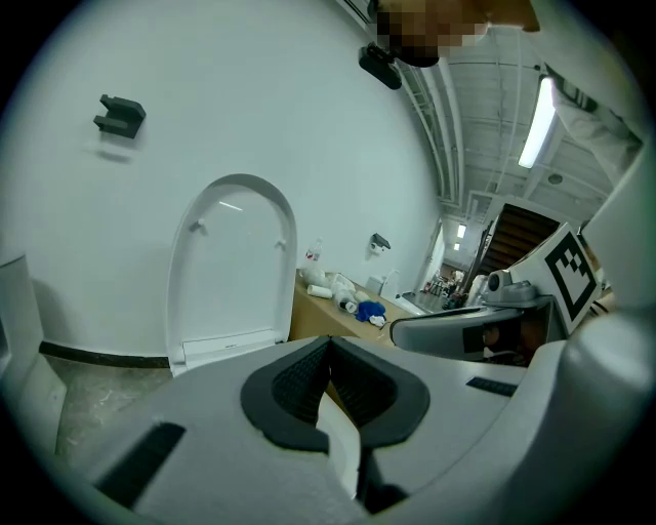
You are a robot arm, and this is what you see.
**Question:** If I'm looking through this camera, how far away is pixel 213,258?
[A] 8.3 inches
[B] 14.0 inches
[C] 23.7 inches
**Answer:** B

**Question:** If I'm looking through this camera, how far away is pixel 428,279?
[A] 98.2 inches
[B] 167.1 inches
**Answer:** B

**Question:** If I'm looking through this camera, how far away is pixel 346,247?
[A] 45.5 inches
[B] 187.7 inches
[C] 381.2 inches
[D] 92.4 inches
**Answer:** A

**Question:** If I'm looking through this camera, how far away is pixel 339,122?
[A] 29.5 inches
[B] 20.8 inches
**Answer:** A

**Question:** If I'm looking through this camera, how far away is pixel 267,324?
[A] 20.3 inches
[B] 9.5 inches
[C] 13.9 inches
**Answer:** A

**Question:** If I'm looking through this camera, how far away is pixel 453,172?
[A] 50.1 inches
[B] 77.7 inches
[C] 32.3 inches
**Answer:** B

